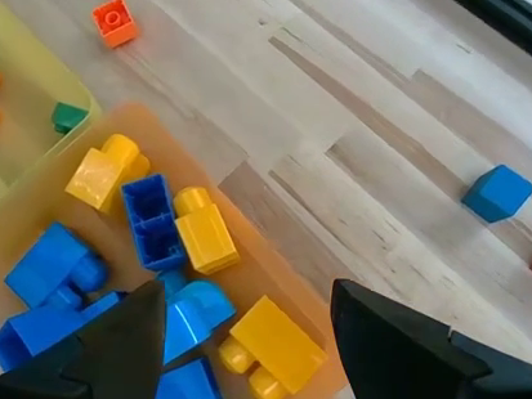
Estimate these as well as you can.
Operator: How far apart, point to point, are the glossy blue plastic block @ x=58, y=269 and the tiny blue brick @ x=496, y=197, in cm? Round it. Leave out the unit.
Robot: 34
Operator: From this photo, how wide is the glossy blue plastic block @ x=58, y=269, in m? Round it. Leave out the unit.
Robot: 0.07
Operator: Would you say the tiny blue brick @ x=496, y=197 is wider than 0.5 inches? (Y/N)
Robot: Y
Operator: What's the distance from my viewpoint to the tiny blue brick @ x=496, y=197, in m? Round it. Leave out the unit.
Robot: 0.31
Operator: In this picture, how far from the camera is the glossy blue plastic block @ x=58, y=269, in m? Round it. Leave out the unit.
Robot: 0.33
